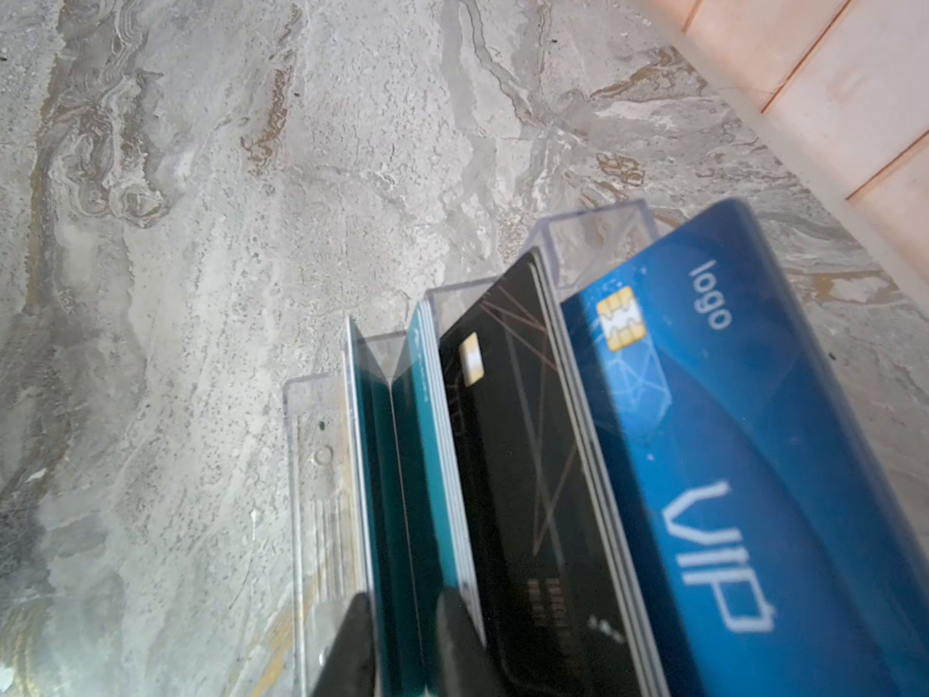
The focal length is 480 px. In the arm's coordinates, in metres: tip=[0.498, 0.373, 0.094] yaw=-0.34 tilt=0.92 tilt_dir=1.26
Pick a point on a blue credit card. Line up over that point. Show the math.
Blue credit card: at (823, 673)
Spot straight below the gripper: (401, 614)
Gap right in the image ≈ 0.059 m
Gap up in the image ≈ -0.006 m
Image right, in the arm's axes = (cos(yaw), sin(yaw)) = (cos(-0.34), sin(-0.34)) = (0.943, -0.333)
Image up, in the arm's axes = (-sin(yaw), cos(yaw)) = (0.333, 0.943)
Move = gap right × image right + gap up × image up = 0.059 × (0.943, -0.333) + (-0.006) × (0.333, 0.943) = (0.054, -0.025) m
Goal = tip + move = (0.498, 0.373) + (0.054, -0.025) = (0.552, 0.348) m
Length of the move = √(0.054² + (-0.025)²) = 0.060 m
Lined up before moving (within 0.02 m)? 0.060 ≥ 0.02, so no
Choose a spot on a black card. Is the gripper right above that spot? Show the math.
Black card: at (558, 634)
Spot straight below the gripper: (401, 614)
Gap right in the image ≈ 0.029 m
Gap up in the image ≈ -0.003 m
Image right, in the arm's axes = (cos(yaw), sin(yaw)) = (cos(-0.34), sin(-0.34)) = (0.943, -0.333)
Image up, in the arm's axes = (-sin(yaw), cos(yaw)) = (0.333, 0.943)
Move = gap right × image right + gap up × image up = 0.029 × (0.943, -0.333) + (-0.003) × (0.333, 0.943) = (0.026, -0.012) m
Goal = tip + move = (0.498, 0.373) + (0.026, -0.012) = (0.524, 0.361) m
Length of the move = √(0.026² + (-0.012)²) = 0.029 m
Lined up (within 0.02 m)? 0.029 ≥ 0.02, so no
